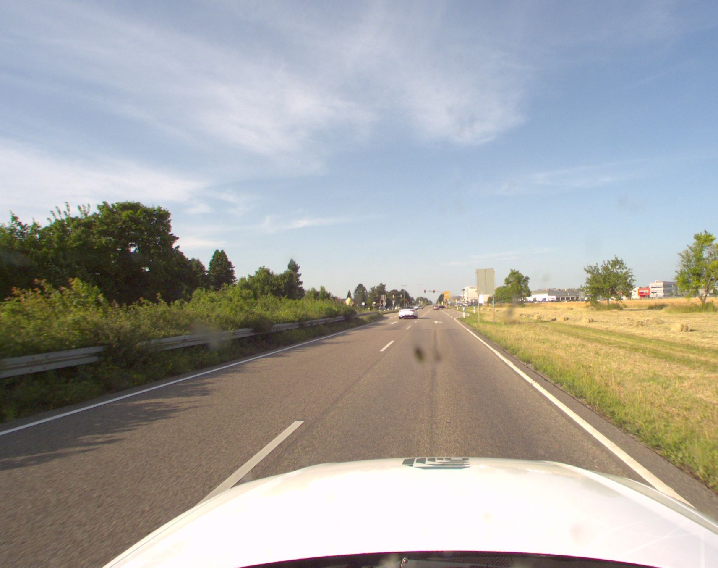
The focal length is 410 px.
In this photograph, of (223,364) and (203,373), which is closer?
(203,373)

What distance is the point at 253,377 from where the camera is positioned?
9.17 metres

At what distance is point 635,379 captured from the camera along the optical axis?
23.2 ft

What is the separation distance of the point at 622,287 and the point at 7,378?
166 ft

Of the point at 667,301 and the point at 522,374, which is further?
the point at 667,301

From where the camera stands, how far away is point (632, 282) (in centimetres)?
4302

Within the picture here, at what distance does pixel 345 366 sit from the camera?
407 inches

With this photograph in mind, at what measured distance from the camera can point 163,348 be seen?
10.6 meters

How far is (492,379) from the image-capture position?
7845mm

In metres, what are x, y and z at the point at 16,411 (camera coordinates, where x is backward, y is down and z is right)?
(-6.74, 1.82, -4.78)

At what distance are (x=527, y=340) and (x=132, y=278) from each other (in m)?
33.3

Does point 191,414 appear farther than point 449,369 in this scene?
No

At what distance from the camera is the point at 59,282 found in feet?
99.8

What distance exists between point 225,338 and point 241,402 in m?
6.77

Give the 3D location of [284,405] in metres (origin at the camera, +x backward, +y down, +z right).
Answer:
(-6.50, 1.85, -1.07)

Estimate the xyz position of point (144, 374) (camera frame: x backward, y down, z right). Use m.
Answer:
(-9.60, 1.93, -4.44)

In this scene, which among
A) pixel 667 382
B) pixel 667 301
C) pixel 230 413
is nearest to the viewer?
pixel 230 413

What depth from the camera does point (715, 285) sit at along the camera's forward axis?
29751 mm

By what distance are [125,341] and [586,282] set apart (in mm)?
49374

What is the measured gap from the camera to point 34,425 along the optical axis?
6095mm

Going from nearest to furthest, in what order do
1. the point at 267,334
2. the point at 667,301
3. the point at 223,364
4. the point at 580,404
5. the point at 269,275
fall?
the point at 580,404 < the point at 223,364 < the point at 267,334 < the point at 667,301 < the point at 269,275

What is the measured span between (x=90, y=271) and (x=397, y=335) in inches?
1048

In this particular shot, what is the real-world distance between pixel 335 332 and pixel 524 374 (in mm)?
17141
